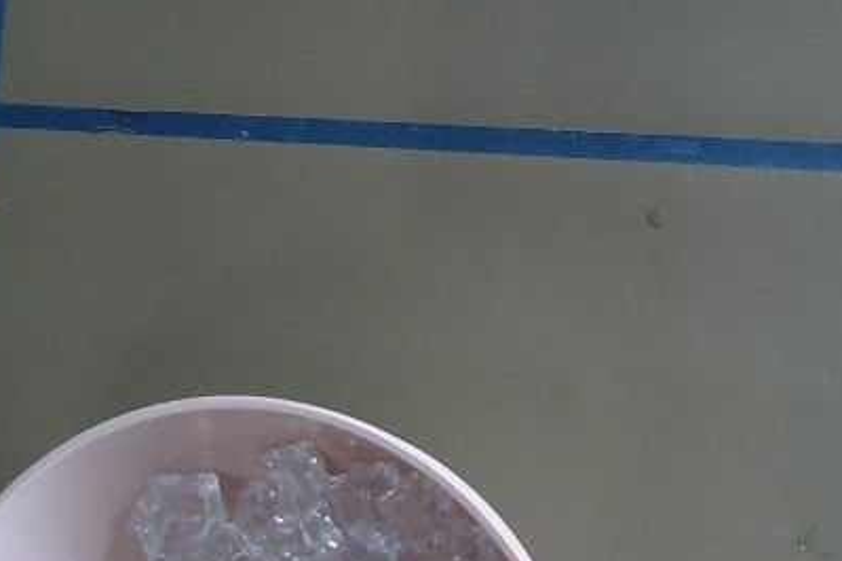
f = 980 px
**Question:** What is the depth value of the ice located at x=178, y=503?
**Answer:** 0.331 meters

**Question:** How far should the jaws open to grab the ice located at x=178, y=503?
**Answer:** 0.031 meters

